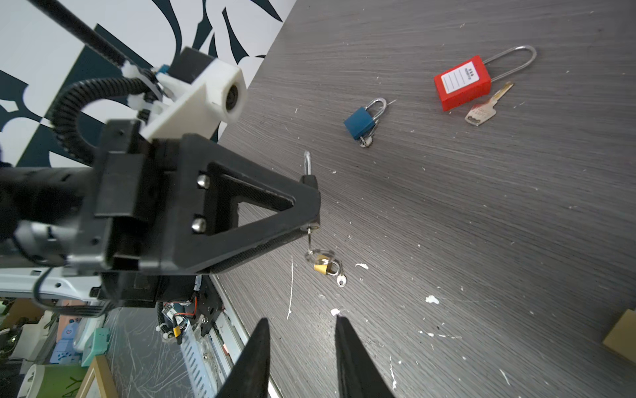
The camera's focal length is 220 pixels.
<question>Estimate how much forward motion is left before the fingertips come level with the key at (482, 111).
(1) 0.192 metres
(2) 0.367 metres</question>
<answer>(1) 0.192 metres</answer>
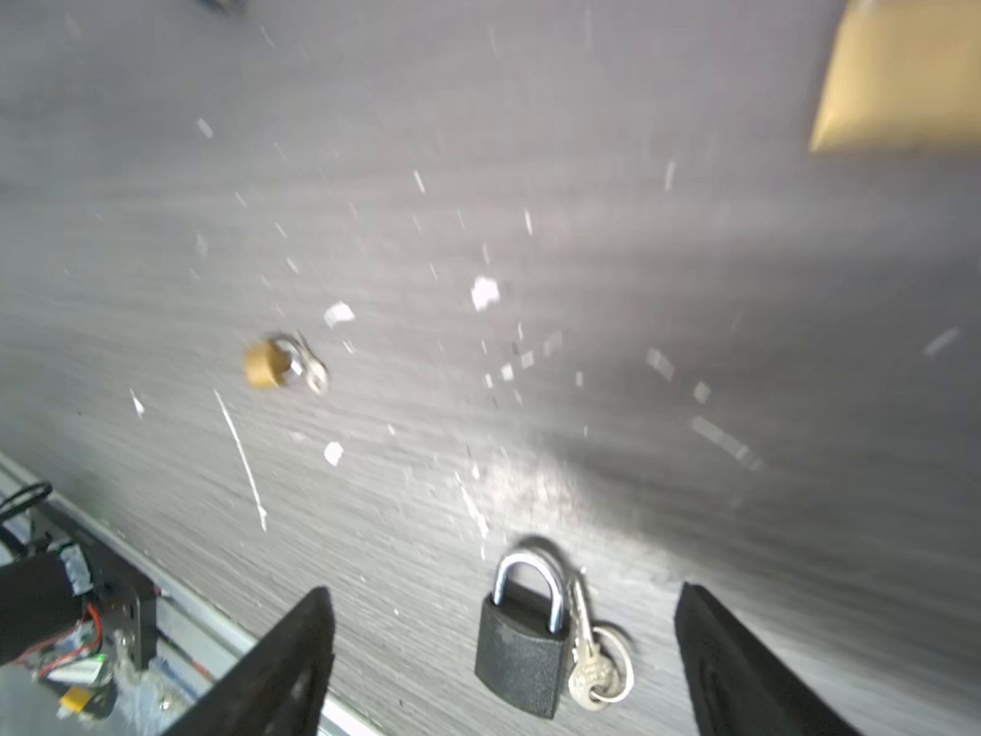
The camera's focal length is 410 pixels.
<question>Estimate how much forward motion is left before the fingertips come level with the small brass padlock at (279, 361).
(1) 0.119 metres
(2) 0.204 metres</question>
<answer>(1) 0.119 metres</answer>
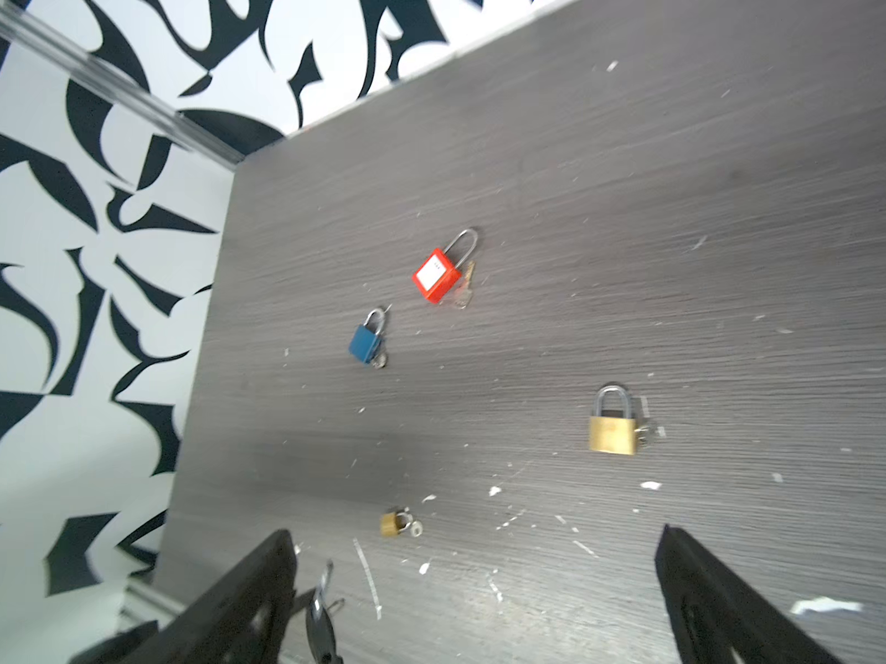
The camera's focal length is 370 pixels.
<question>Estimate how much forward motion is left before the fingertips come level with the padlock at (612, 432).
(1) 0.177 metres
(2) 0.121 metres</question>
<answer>(1) 0.177 metres</answer>
